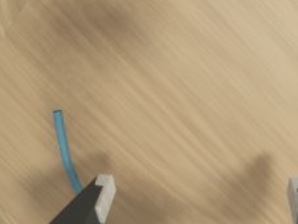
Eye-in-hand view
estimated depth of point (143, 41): 7.8 in.
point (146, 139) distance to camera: 8.5 in.
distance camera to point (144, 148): 8.6 in.
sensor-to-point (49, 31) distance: 8.1 in.
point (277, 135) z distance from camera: 7.9 in.
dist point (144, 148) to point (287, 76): 4.2 in.
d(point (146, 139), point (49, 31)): 3.9 in.
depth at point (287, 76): 7.4 in.
